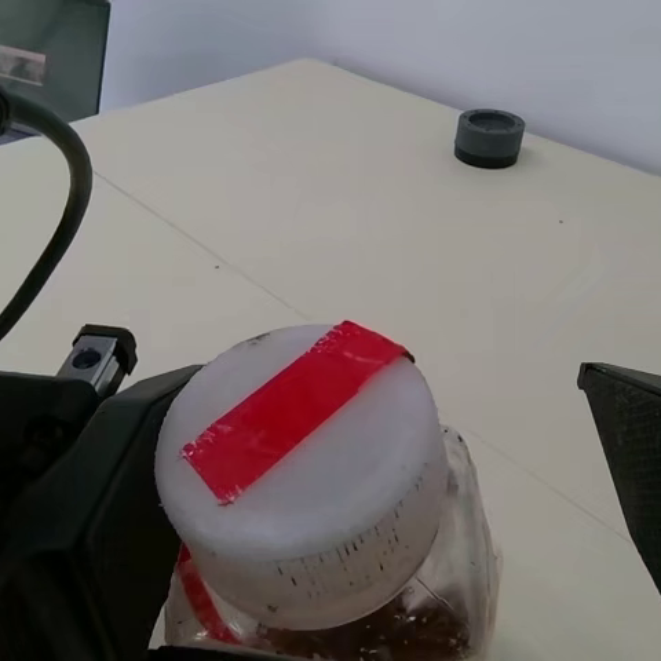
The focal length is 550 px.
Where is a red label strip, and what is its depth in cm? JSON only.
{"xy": [244, 444], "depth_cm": 7.1}
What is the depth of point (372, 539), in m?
0.067
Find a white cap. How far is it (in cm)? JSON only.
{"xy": [324, 540], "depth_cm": 6.4}
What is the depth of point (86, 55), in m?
0.836
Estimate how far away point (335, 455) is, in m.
0.070
